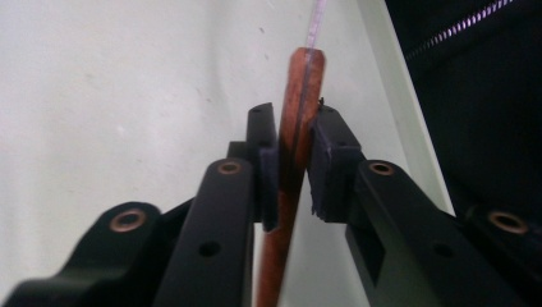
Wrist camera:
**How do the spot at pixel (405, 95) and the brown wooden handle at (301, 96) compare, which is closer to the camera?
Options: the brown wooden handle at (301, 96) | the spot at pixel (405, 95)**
the brown wooden handle at (301, 96)

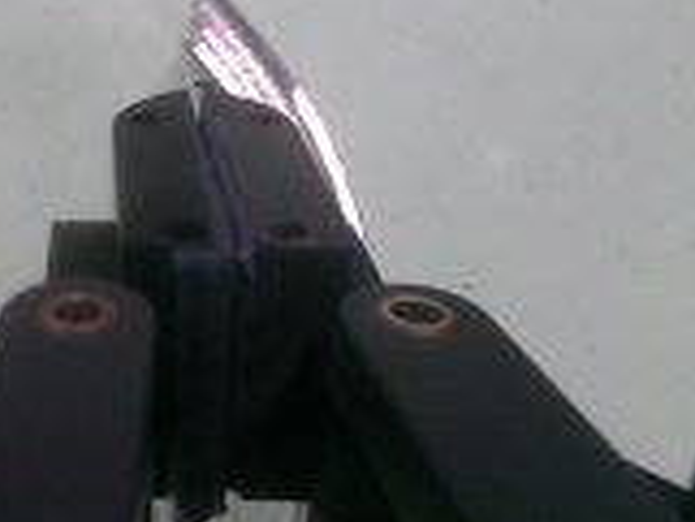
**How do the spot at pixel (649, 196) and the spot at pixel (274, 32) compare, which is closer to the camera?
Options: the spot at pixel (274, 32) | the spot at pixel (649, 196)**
the spot at pixel (274, 32)

